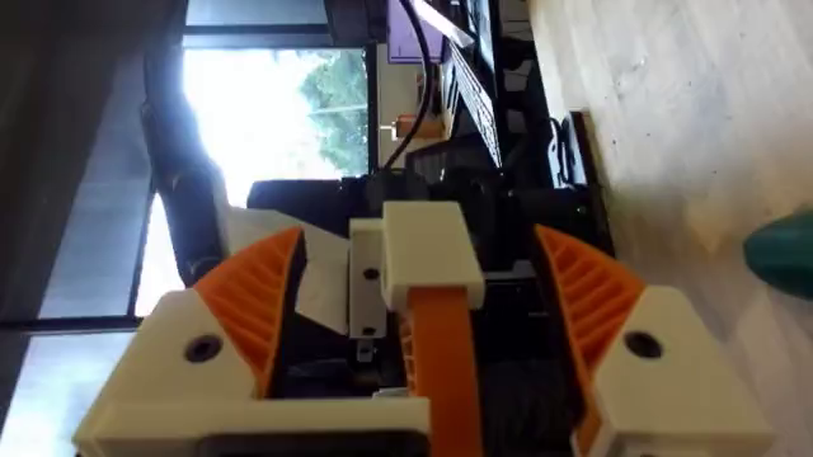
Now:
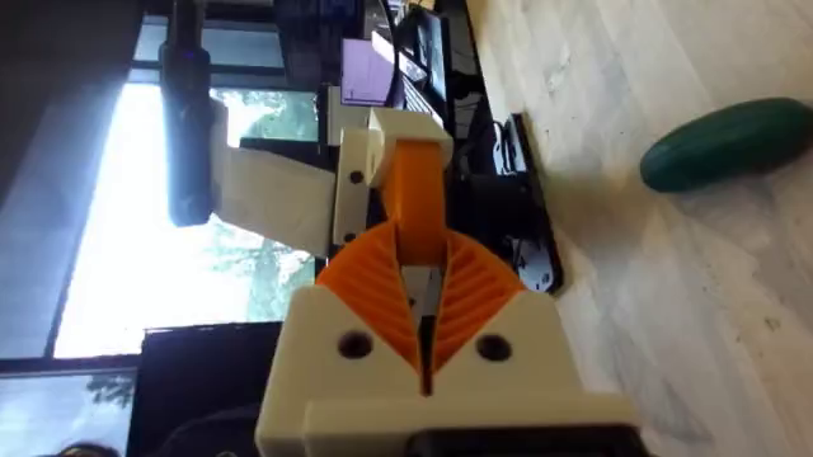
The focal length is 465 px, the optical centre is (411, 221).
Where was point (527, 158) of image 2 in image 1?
[588, 167]
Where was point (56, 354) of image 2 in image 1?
[136, 313]
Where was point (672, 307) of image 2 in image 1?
[777, 417]
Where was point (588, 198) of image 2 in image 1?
[665, 240]
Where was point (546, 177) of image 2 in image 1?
[612, 193]
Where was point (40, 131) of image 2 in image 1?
[104, 102]
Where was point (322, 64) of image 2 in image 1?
[367, 18]
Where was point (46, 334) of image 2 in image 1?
[127, 294]
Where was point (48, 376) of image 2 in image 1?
[131, 333]
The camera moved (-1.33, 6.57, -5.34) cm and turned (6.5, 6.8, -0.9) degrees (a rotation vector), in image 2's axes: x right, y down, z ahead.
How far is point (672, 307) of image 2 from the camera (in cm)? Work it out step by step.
Match in image 1: (777, 417)
Lens distortion: small
Without the rotation = (777, 417) rotated by (-6.5, -6.8, 0.9) degrees = (708, 468)
Disparity in y = 468 − 307 = 161 px
Pixels from centre = 468 − 221 = 247 px
Depth = (focal length × move down − pixels from centre × move ahead) ÷ disparity = (465 × 6.57 − 247 × (-5.34)) ÷ 161 = (3055.05 − (-1318.98)) ÷ 161 = 4374.03 ÷ 161 = 27.2 cm
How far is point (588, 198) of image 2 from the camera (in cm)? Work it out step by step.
Match in image 1: (665, 240)
Lens distortion: small
Without the rotation = (665, 240) rotated by (-6.5, -6.8, 0.9) degrees = (599, 294)
Disparity in y = 294 − 198 = 96 px
Pixels from centre = 294 − 221 = 73 px
Depth = (focal length × move down − pixels from centre × move ahead) ÷ disparity = (465 × 6.57 − 73 × (-5.34)) ÷ 96 = (3055.05 − (-389.82)) ÷ 96 = 3444.87 ÷ 96 = 35.9 cm
